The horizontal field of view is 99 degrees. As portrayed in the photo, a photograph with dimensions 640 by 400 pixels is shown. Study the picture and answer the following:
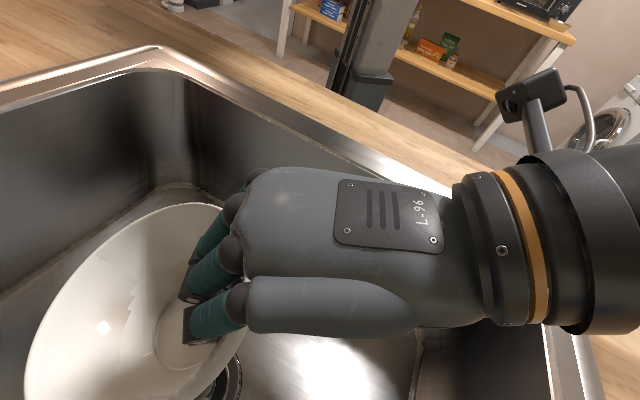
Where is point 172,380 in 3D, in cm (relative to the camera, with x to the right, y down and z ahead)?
(-10.2, 12.4, 19.0)

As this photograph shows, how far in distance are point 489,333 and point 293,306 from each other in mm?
264

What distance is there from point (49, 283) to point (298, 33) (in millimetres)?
3215

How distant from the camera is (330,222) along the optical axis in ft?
0.338

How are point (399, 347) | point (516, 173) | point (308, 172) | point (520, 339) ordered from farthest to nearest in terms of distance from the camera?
point (399, 347)
point (520, 339)
point (308, 172)
point (516, 173)

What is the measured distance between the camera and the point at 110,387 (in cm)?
18.3

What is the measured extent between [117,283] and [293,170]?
201 mm

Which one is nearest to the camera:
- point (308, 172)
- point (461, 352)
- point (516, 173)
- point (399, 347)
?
point (516, 173)

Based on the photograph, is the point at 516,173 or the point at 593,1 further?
the point at 593,1

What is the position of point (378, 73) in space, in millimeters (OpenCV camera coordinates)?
(129, -278, 606)

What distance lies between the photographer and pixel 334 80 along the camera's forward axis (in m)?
0.671

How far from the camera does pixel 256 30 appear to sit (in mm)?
2836

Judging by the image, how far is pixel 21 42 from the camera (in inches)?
11.27

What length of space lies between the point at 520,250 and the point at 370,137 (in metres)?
0.271

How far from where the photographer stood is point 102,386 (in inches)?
7.15

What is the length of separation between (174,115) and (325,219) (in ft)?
1.098

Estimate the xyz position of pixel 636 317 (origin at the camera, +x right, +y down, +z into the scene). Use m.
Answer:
(0.088, 0.033, 0.076)

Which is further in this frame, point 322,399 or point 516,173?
point 322,399

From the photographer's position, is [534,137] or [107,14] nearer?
[534,137]

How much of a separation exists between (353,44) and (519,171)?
58.6 cm

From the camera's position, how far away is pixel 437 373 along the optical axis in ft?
0.998

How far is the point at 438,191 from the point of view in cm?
29.7

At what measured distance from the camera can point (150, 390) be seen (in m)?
0.184
